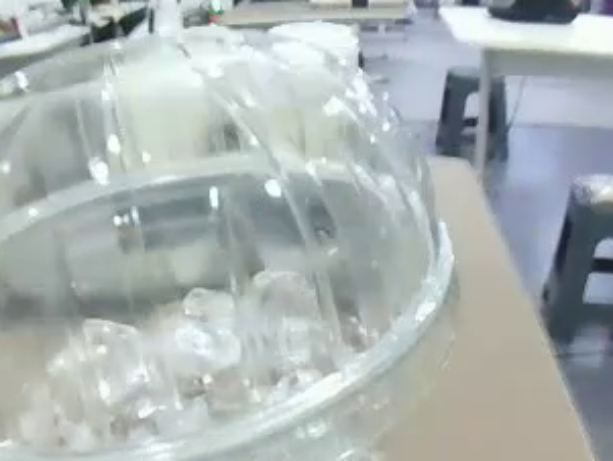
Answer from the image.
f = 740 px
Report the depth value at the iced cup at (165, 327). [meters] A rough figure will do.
0.09 m

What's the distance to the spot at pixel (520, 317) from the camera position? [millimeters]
528 mm

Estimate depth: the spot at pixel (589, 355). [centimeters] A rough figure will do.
201 cm

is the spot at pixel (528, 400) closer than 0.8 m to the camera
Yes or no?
Yes

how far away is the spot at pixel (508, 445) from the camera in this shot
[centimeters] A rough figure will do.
40 cm

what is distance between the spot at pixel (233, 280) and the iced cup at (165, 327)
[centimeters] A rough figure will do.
1 cm

